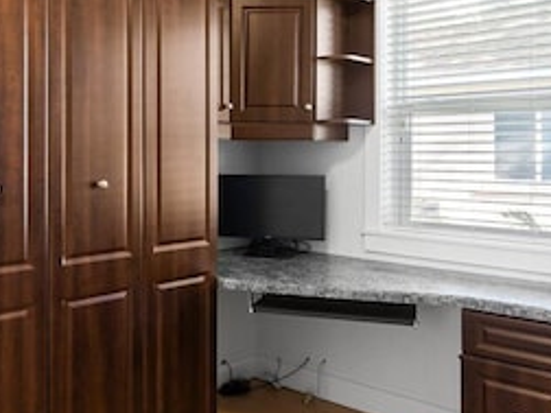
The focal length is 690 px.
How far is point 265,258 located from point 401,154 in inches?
35.3

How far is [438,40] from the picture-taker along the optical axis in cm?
358

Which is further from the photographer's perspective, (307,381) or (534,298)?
(307,381)

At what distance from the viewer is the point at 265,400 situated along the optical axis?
397 centimetres

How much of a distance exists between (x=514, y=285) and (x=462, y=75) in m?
1.02

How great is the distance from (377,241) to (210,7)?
1.54m

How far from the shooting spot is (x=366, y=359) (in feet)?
12.7

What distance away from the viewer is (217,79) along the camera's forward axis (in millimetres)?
3068

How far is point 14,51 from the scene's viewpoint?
2.19 meters

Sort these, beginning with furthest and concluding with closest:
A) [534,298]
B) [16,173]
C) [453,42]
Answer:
[453,42]
[534,298]
[16,173]

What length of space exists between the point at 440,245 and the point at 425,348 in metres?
0.52

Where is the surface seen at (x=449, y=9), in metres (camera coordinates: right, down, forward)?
(0.82, -0.97, 3.53)

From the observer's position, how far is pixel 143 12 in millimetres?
2670

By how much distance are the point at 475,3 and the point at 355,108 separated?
76 centimetres

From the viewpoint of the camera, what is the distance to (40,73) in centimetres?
228

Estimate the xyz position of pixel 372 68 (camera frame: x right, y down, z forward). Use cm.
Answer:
(49, -73, 375)

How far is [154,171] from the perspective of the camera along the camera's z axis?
2.77 metres

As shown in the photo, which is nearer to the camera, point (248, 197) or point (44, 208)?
point (44, 208)

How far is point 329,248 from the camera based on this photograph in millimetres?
3998

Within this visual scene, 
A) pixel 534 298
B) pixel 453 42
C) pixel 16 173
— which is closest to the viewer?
pixel 16 173

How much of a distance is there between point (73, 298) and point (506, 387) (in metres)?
1.63

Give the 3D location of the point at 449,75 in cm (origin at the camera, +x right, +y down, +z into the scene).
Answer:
(83, -65, 356)
